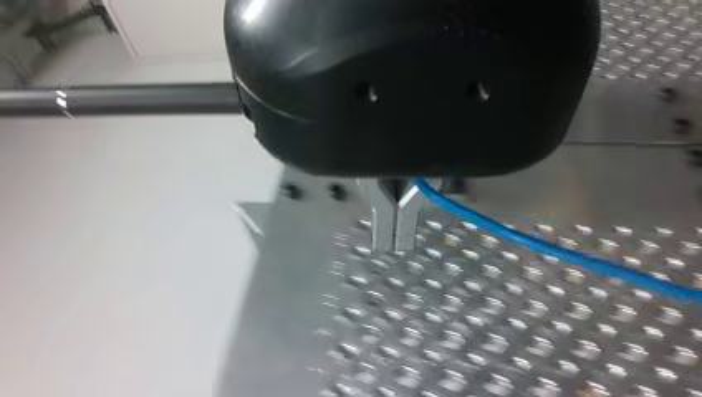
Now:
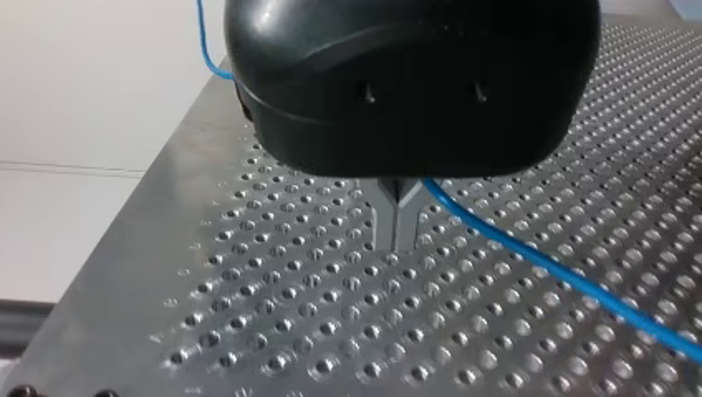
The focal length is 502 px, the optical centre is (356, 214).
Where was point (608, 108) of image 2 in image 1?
out of view
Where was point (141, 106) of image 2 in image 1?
out of view
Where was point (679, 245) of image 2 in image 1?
out of view
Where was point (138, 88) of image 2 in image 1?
out of view
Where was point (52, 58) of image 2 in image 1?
out of view
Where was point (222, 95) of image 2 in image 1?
out of view
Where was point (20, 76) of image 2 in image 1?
out of view
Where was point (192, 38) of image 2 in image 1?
out of view
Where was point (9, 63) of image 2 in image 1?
out of view
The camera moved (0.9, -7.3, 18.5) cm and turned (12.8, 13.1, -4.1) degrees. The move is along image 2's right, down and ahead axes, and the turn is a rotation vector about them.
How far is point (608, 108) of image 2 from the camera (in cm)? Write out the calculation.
Same point in image 1: out of view, so can't triangulate
Depth: about 45.7 cm
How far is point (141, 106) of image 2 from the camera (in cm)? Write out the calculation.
Same point in image 1: out of view, so can't triangulate
Depth: about 135.3 cm
